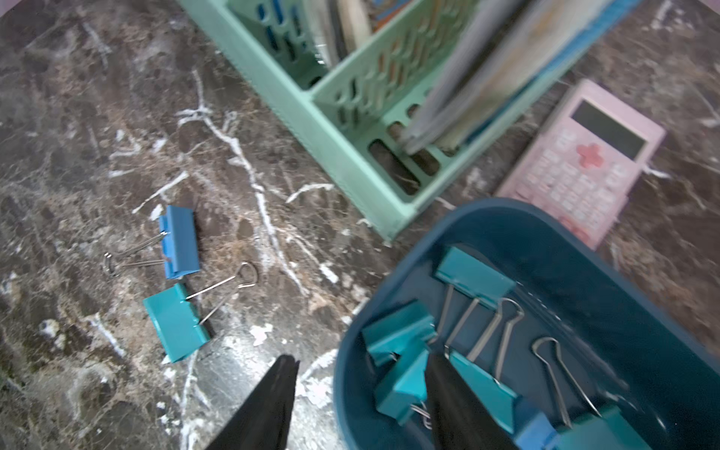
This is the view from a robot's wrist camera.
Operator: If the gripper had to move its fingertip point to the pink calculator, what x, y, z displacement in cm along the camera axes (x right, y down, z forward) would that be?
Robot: [19.5, -11.3, 11.1]
